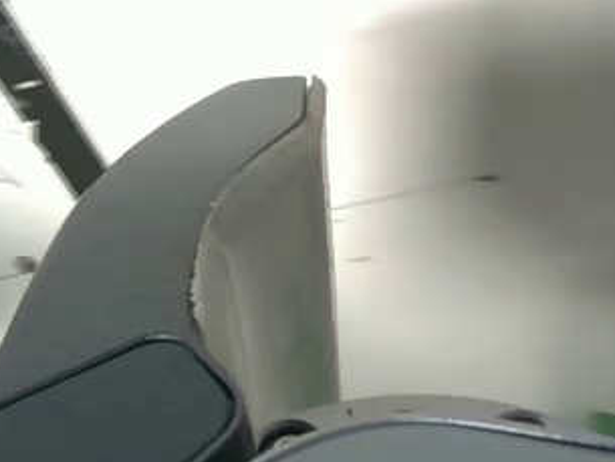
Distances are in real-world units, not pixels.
> Say how far the spot at pixel column 603, row 89 is from the spot at pixel column 115, row 144. Tell me briefly.
15 centimetres
> distance the spot at pixel column 428, row 327 and the spot at pixel column 150, row 410
Tell me briefly.
Somewhere around 21 centimetres.
> I want to know how far the spot at pixel column 436, row 442 is from the spot at pixel column 442, row 303. Tell me briefly.
My estimate is 20 centimetres.
> Depth-wise, how much farther is the spot at pixel column 115, row 144 than the spot at pixel column 150, row 410? Tell me briefly.
By about 18 centimetres.
> Between the spot at pixel column 31, row 220 and the spot at pixel column 603, row 89, which is nearer the lens? Tell me briefly.
The spot at pixel column 603, row 89 sits closer.
> Please report the distance between the lens and the spot at pixel column 428, row 327. Tell me briefly.
I'd estimate 27 centimetres.
> Tell me the distance from the viewpoint to the spot at pixel column 442, row 303. Tell me briefly.
The depth is 26 centimetres.
> From this vantage point, how far off is the spot at pixel column 436, row 442? Tell me briefly.
Somewhere near 6 centimetres.
